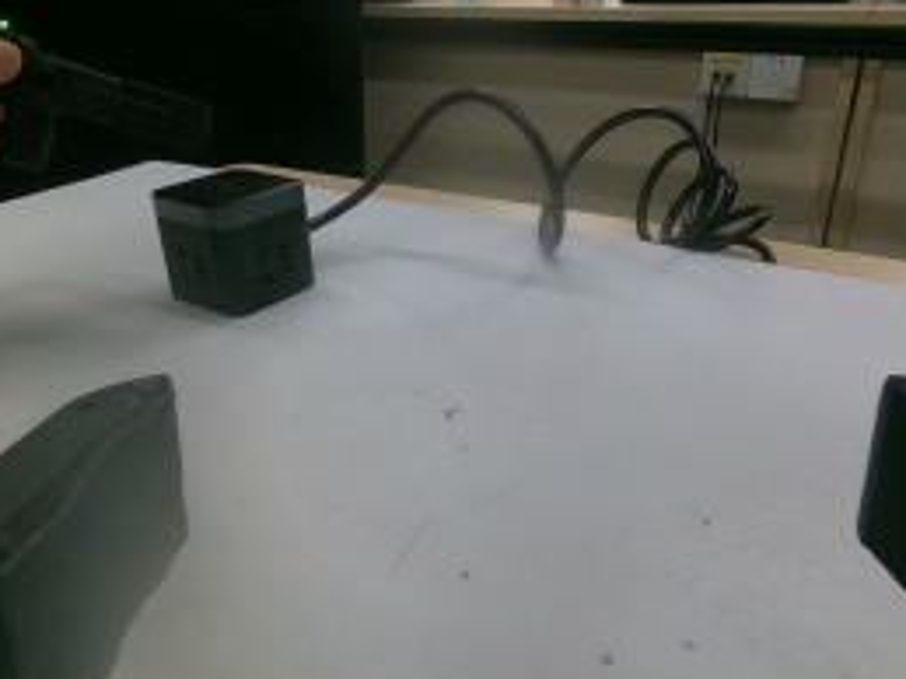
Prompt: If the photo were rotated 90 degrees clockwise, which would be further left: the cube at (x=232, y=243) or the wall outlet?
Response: the cube

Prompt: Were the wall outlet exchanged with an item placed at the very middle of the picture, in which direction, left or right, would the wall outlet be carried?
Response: left

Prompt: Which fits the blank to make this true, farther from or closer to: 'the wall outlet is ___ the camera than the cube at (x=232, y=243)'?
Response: farther from

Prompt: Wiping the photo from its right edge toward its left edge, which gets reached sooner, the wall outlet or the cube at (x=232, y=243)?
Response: the wall outlet

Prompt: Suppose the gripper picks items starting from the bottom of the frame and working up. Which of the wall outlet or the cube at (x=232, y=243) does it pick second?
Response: the wall outlet

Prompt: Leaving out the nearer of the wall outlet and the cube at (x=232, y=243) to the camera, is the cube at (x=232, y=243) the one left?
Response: no

